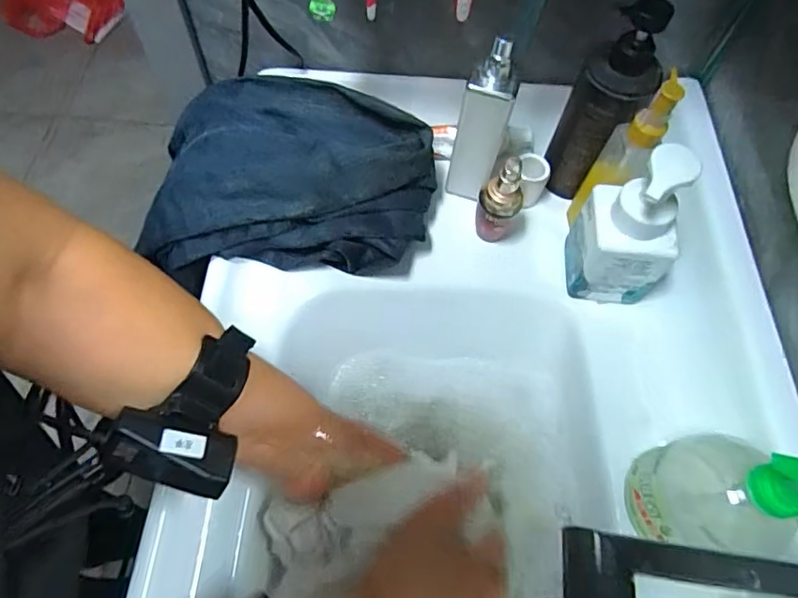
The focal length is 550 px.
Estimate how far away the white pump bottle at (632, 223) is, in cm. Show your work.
Edges: (662, 143), (618, 303)
Physical size ≈ 13.6 cm
Size in the image = sqrt((662 - 618)^2 + (303 - 143)^2) = 166 px
Depth = focal length * physical size / size in the image = 550 * 13.6 / 166 = 45.1 cm
